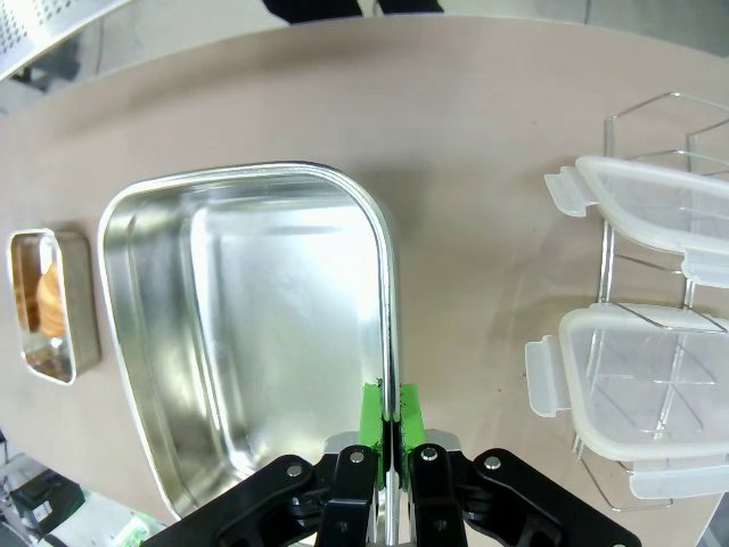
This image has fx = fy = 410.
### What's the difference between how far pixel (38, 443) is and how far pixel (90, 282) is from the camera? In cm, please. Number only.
11

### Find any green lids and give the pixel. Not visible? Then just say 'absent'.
absent

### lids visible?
yes

